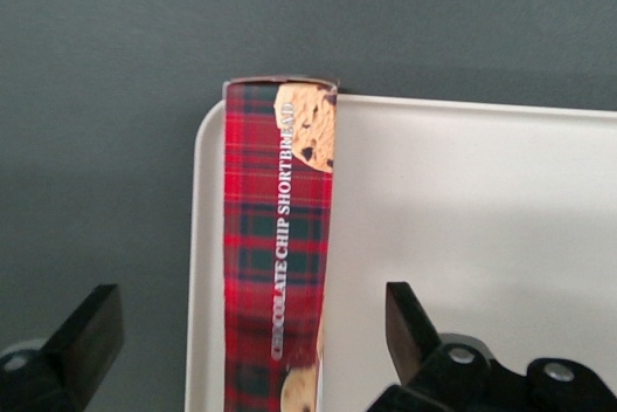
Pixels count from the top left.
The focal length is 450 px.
Q1. What left-right shift would put the TCP in line with the red cookie box at column 278, row 252, in cm?
A1. right: 1.0 centimeters

